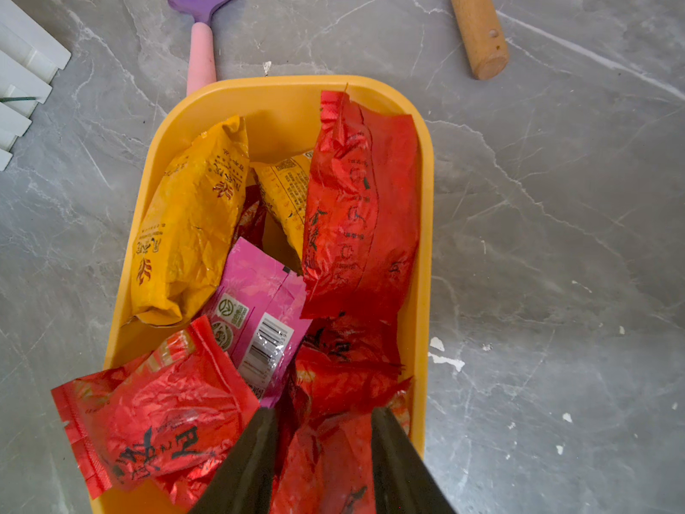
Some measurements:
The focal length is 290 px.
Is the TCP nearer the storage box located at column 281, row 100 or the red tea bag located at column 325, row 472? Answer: the red tea bag
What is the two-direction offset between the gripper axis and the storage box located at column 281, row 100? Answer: left: 24 mm, up: 90 mm
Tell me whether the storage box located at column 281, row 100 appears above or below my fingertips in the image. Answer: above
